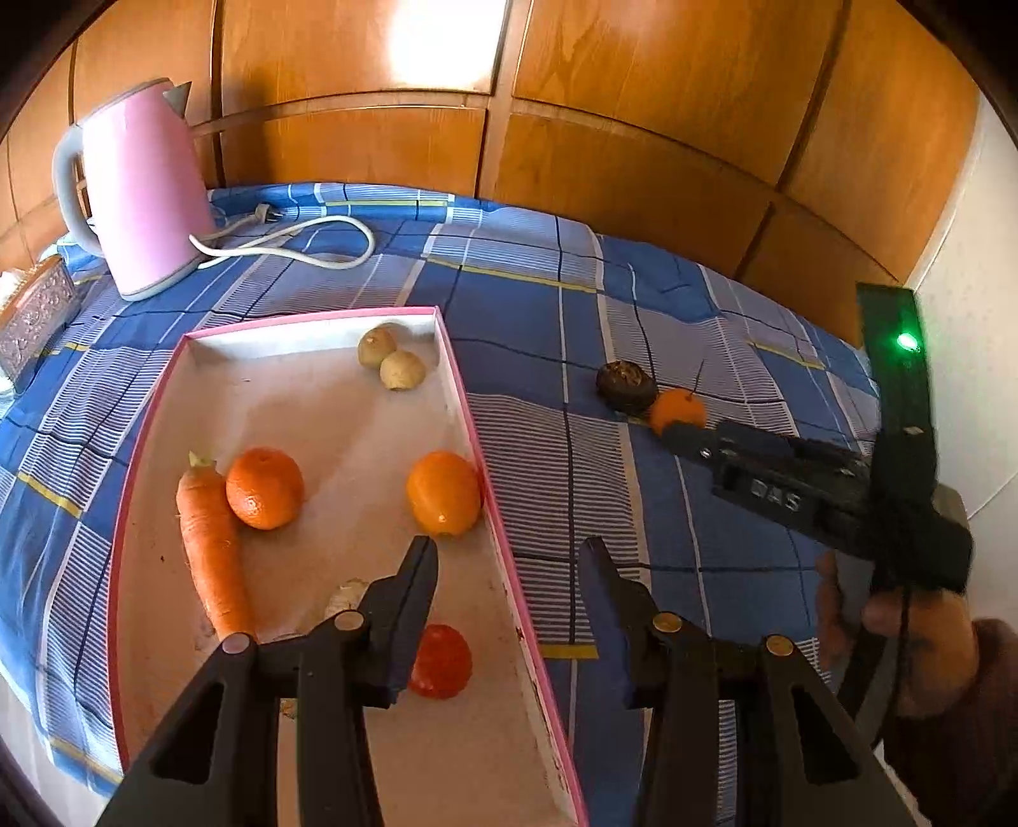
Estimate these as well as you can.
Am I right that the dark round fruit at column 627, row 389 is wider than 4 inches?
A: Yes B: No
B
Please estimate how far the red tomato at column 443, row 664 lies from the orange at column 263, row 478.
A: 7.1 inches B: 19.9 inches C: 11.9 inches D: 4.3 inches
D
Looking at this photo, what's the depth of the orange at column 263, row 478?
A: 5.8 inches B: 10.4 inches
A
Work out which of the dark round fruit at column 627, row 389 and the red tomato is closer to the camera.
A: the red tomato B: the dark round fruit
A
